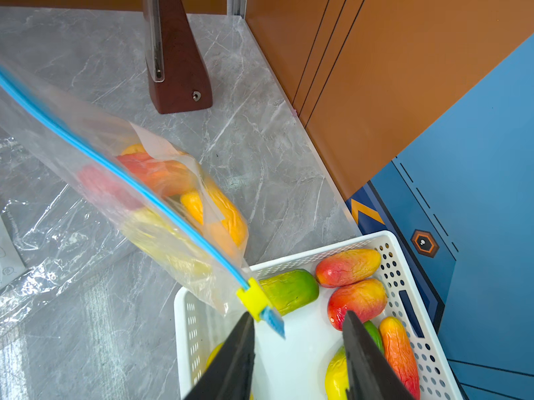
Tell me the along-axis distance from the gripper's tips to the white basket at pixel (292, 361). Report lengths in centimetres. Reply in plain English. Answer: Along the tool axis, the white basket at pixel (292, 361) sits beyond the tool tip by 13.6 cm.
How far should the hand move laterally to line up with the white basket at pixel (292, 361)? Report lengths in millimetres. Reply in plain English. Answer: For the fingers to line up with the white basket at pixel (292, 361), the hand should shift 14 mm left.
